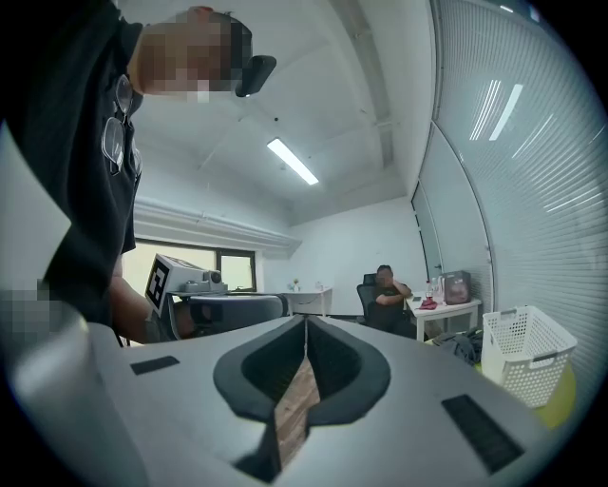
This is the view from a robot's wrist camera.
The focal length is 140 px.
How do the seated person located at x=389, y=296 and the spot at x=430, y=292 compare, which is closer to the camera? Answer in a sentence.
The spot at x=430, y=292 is the nearer one.
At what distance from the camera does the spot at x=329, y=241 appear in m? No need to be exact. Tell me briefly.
Roughly 3.4 m from the viewpoint.
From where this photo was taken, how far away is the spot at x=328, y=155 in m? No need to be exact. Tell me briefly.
Roughly 2.6 m.
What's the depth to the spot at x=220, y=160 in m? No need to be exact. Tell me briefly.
Roughly 2.2 m from the viewpoint.
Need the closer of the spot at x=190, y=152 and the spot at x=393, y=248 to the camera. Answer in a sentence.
The spot at x=190, y=152 is in front.
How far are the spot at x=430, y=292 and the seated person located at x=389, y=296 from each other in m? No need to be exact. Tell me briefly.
Looks like 0.5 m.
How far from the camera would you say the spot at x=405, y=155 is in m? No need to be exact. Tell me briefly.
Depth: 1.9 m.
